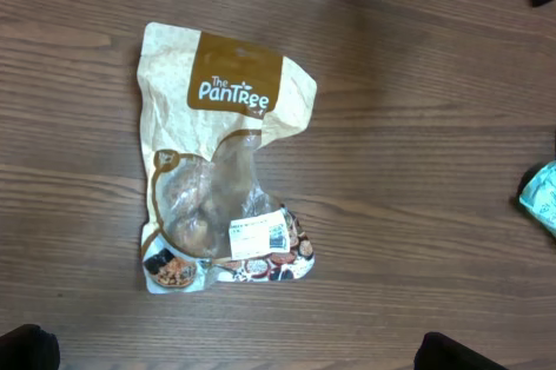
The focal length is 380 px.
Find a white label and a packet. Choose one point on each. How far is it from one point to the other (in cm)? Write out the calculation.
White label: pixel (258, 233), depth ≈ 30.6 cm
Packet: pixel (226, 92), depth ≈ 28.9 cm
Difference across the image ≈ 11.1 cm
Depth difference = 30.6 − 28.9 = 1.7 cm
Distance = √(difference across the image² + depth difference²) = √(11.1² + 1.7²) = 11.2 cm
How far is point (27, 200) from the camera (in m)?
0.31
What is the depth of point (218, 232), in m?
0.32
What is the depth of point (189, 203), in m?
0.33
